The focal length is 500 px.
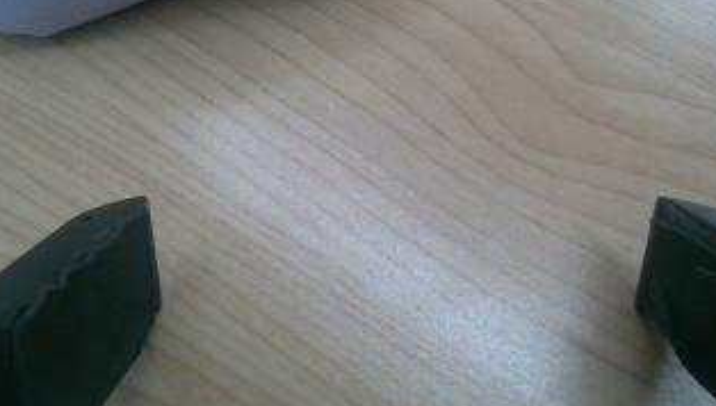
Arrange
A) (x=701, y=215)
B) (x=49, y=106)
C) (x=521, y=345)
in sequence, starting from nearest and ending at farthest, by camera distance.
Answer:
(x=701, y=215) < (x=521, y=345) < (x=49, y=106)

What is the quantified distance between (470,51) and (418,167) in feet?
0.120

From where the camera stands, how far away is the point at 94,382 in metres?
0.065

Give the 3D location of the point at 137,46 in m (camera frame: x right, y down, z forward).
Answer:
(-0.056, -0.040, 0.124)

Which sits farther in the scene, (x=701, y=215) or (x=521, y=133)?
(x=521, y=133)

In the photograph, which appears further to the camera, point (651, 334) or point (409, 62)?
point (409, 62)

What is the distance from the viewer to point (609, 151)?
112 mm

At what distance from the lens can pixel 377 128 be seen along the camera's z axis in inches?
4.49

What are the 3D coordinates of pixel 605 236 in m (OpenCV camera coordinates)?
(0.051, 0.007, 0.104)

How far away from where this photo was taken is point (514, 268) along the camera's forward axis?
0.101 m

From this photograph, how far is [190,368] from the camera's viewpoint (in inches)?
3.61

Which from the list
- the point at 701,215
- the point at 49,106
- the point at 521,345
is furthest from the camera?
the point at 49,106

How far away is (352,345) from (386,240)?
0.022m

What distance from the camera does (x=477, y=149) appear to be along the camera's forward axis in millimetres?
112

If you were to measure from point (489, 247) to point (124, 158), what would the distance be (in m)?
0.082

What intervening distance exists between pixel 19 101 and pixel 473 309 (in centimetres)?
11.5

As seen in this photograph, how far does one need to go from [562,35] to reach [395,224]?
0.069 metres

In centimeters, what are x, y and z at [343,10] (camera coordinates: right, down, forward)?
(-0.4, -5.1, 12.9)

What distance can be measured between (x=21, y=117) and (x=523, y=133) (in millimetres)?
118

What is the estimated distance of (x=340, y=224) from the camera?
4.10 inches

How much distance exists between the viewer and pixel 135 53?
4.84 inches

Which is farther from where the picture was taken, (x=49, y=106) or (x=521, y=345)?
(x=49, y=106)

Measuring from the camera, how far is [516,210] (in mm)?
106
